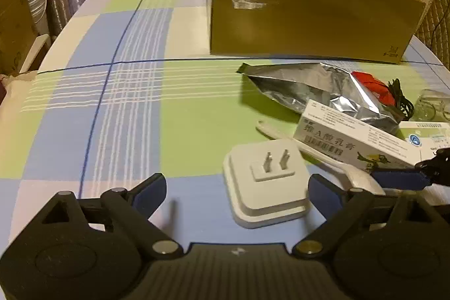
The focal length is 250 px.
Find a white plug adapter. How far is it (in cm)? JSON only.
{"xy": [267, 175], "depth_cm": 16.8}
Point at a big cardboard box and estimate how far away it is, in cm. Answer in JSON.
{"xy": [296, 0], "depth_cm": 27.4}
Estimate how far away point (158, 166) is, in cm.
20.2
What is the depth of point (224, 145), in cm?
22.5
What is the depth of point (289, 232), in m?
0.171
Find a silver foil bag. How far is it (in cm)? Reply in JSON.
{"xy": [291, 85], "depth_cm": 23.3}
